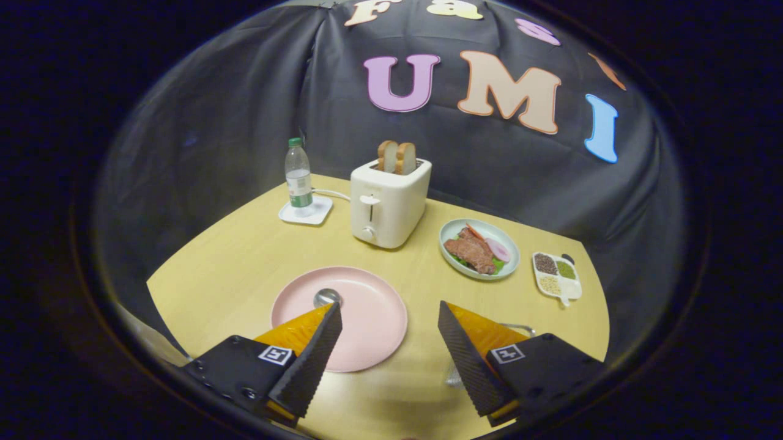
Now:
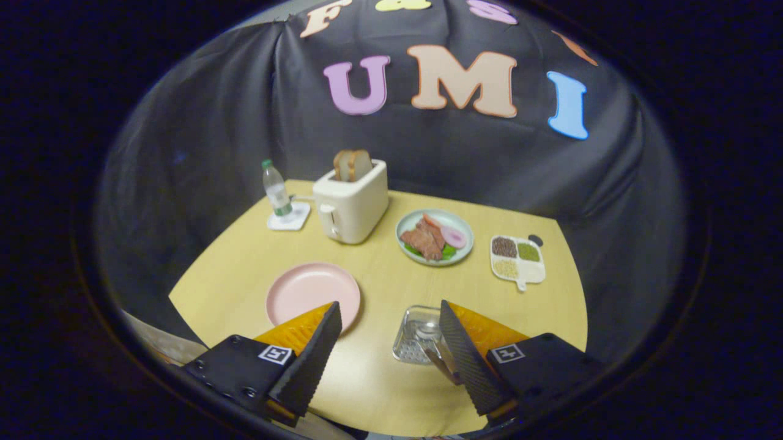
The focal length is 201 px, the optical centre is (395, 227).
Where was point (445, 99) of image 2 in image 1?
[491, 108]
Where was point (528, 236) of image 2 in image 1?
[562, 255]
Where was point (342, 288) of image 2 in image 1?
[379, 299]
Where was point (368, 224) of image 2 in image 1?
[407, 228]
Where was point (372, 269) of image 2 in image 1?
[412, 280]
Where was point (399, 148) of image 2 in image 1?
[435, 153]
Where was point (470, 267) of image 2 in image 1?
[517, 283]
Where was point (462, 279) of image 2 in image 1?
[511, 294]
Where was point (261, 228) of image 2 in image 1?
[272, 218]
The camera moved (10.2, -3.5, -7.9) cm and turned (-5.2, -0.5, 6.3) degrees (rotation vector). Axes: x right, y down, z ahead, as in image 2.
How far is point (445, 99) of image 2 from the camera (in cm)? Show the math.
Match in image 1: (491, 108)
Lens distortion: too large to triangulate
Estimated depth: about 51.9 cm
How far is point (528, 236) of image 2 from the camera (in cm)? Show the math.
Match in image 1: (562, 255)
Lens distortion: too large to triangulate
Estimated depth: about 54.2 cm
